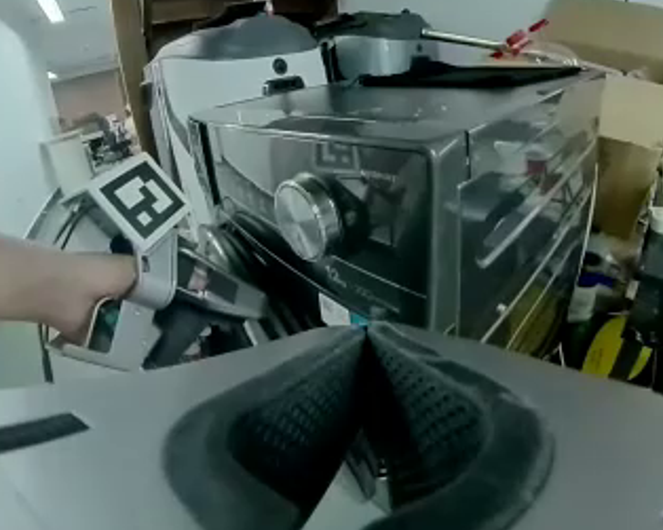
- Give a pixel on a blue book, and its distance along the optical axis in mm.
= Not in frame.
- Measure the straight-line distance from pixel (x=207, y=129) to pixel (x=408, y=188). I need it in mm. Roughly is fine.
= 356
- The machine at (x=398, y=180) closer than 220mm to the lens? Yes or no?
= Yes.
